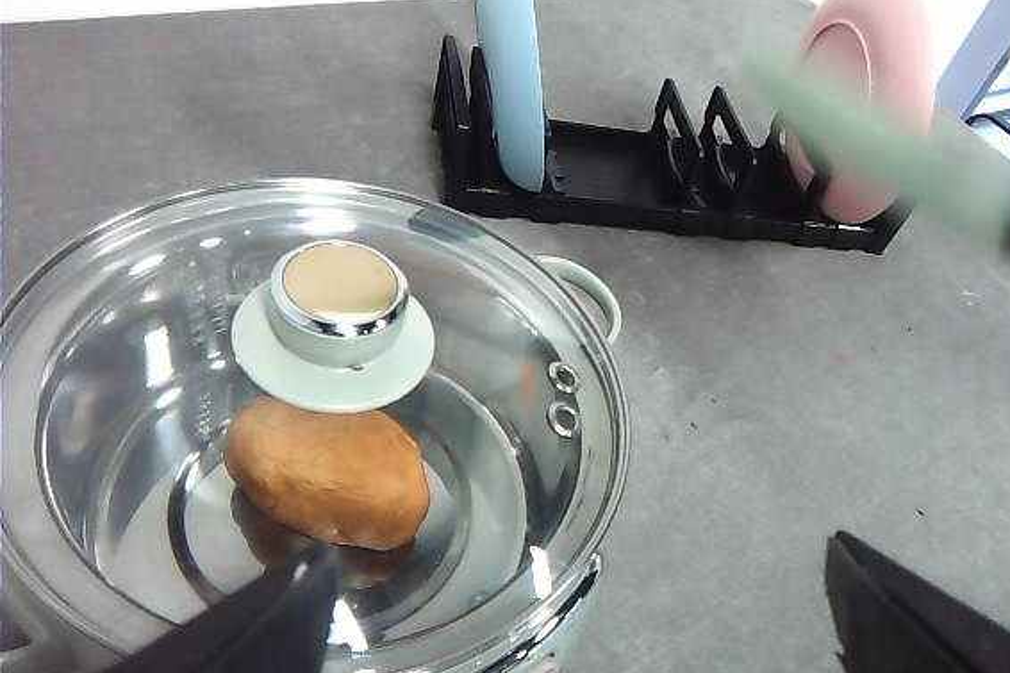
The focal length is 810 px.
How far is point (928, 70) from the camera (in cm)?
61.1
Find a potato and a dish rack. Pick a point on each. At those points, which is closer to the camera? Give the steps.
Potato: pixel (339, 479), depth ≈ 34.2 cm
Dish rack: pixel (668, 177), depth ≈ 70.7 cm
Depths: 34.2 < 70.7
Closer: potato
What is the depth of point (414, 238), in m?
0.405
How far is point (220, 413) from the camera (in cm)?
40.1
